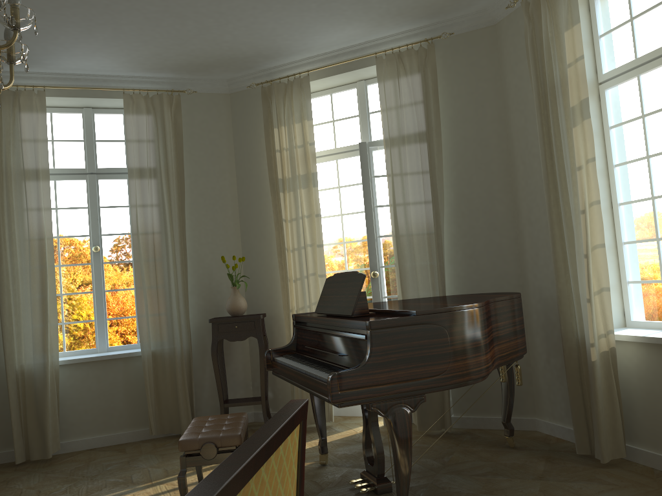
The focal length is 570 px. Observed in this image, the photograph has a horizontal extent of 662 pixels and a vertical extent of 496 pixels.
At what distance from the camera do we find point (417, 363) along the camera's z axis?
10.2 feet

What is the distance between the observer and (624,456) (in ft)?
12.3

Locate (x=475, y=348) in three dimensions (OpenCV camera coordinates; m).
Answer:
(0.83, 0.58, 3.30)

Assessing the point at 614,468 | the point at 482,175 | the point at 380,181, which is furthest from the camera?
the point at 380,181

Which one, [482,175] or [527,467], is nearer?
[527,467]

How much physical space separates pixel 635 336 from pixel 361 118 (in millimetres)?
3277

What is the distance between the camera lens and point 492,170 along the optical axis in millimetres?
4980

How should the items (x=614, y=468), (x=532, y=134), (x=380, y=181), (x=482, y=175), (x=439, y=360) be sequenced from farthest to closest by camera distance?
(x=380, y=181) > (x=482, y=175) > (x=532, y=134) > (x=614, y=468) > (x=439, y=360)

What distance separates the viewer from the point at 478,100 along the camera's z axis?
16.5 feet

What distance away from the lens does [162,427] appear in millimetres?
5593

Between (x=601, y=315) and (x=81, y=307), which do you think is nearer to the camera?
(x=601, y=315)

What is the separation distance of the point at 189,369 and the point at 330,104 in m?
3.07

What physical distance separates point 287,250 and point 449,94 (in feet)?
6.90

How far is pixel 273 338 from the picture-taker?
589cm

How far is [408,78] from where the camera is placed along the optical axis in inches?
202

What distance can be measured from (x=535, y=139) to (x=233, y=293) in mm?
3113

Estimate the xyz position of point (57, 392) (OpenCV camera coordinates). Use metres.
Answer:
(-2.50, 1.33, 5.24)

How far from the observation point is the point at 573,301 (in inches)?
162

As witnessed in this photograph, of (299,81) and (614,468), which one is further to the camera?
(299,81)

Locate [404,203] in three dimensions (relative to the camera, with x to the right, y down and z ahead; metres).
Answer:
(0.66, -0.40, 5.12)

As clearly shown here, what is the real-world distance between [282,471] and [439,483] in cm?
284

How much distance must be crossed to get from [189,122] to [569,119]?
12.3 feet

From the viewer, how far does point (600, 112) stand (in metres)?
4.35
